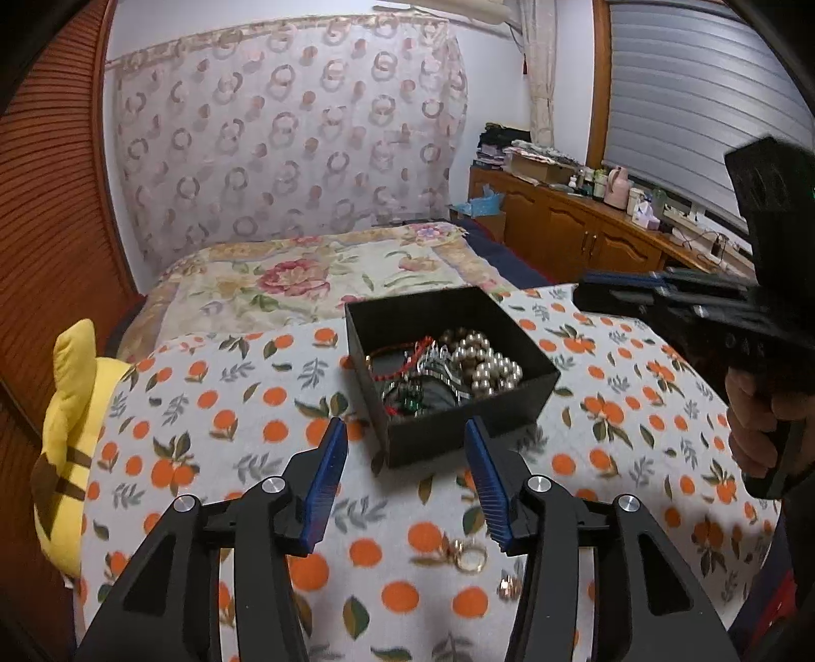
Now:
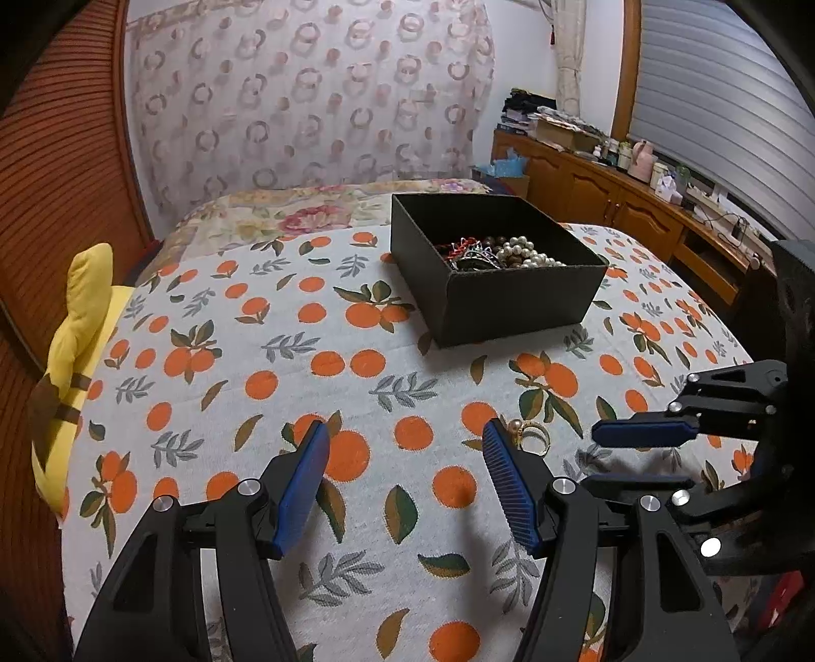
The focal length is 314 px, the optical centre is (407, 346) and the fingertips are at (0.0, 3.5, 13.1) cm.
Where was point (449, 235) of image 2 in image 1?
[405, 335]
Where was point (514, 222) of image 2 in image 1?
[472, 312]
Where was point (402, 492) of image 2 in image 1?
[356, 600]
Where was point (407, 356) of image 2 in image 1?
[361, 478]
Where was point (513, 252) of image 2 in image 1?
[467, 355]
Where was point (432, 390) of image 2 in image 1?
[382, 512]
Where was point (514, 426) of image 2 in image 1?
[453, 546]
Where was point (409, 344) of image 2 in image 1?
[363, 466]
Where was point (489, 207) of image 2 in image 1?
[445, 303]
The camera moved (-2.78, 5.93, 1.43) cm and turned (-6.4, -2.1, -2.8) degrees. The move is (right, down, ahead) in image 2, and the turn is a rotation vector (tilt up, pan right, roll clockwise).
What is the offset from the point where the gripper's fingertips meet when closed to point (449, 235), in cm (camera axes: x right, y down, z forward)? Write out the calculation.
Same point in image 1: (405, 335)
Lens distortion: too large to triangulate
Depth by eye ≈ 27.5 cm
Right of the camera ≈ 3.9 cm
Down from the camera ≈ -10.3 cm
From the fingertips = (right, down, depth) − fingertips = (3.9, -10.3, 27.5) − (0.0, 3.5, 13.1) = (3.9, -13.8, 14.4) cm
Is that point where the fingertips would close? no
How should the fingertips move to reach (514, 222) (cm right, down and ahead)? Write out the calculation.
Same point in image 1: (472, 312)
Lens distortion: too large to triangulate
Depth by eye ≈ 27.8 cm
Right of the camera ≈ 10.5 cm
Down from the camera ≈ -12.1 cm
From the fingertips = (right, down, depth) − fingertips = (10.5, -12.1, 27.8) − (0.0, 3.5, 13.1) = (10.5, -15.6, 14.7) cm
Is that point where the fingertips would close? no
